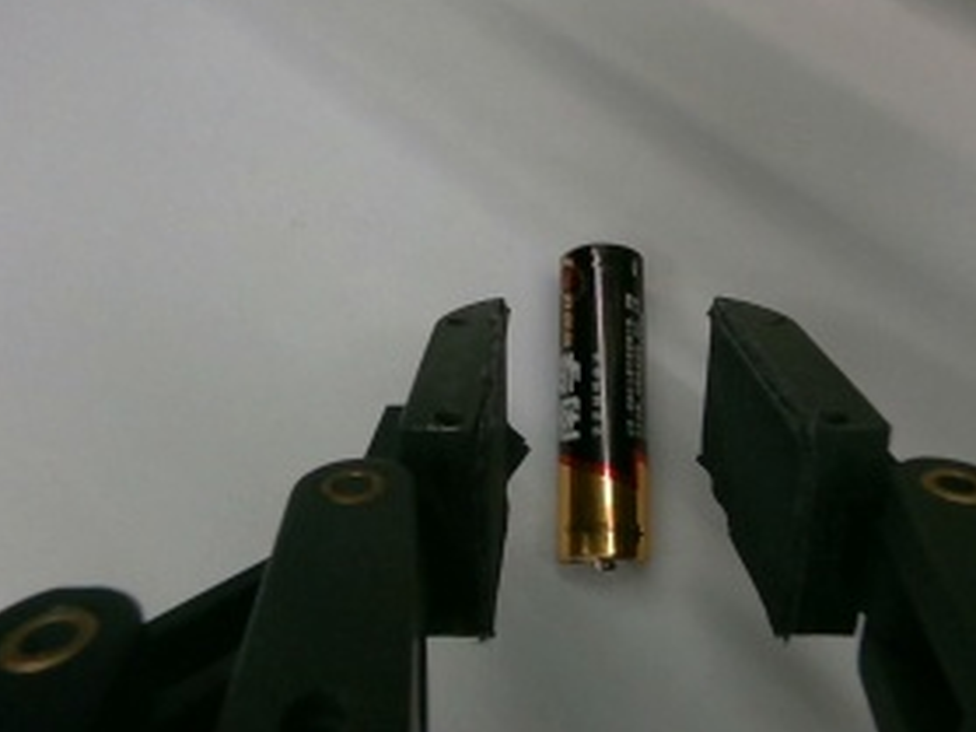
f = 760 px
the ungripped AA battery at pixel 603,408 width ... 1.3 centimetres
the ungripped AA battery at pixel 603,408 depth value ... 11.7 centimetres
